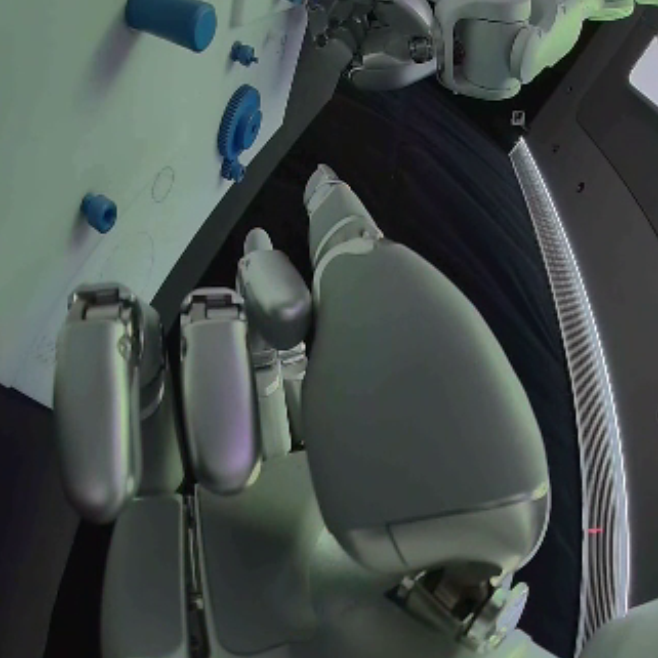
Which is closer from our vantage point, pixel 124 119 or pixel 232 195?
pixel 124 119

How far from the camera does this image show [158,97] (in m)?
0.116

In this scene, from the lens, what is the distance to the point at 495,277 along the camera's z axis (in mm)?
1214

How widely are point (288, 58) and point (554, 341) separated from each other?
1.756m

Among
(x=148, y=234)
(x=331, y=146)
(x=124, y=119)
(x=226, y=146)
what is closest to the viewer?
(x=124, y=119)

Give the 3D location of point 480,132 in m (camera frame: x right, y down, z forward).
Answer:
(1.530, -1.541, 2.223)

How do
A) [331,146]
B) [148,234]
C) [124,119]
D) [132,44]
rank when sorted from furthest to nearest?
1. [331,146]
2. [148,234]
3. [124,119]
4. [132,44]

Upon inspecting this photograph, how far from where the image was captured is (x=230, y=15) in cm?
13.5

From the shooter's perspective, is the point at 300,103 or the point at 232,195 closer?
the point at 232,195

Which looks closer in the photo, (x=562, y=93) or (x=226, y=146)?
(x=226, y=146)

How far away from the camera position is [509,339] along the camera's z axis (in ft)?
3.602

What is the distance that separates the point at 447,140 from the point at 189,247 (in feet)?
6.362

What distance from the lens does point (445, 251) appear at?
43.02 inches

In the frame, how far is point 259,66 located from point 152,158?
147mm

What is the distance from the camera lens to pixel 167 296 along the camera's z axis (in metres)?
0.276

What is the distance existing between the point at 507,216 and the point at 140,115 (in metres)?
2.077

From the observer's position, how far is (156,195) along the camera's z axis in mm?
167

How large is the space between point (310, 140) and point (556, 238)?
1.883 meters

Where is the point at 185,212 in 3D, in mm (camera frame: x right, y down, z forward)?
(-131, -82, 223)

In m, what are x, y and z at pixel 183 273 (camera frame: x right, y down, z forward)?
(-0.172, -0.049, 0.299)

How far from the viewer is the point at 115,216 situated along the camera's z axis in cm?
10.3

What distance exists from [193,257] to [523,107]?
11.186 feet

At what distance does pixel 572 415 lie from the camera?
3.803 feet
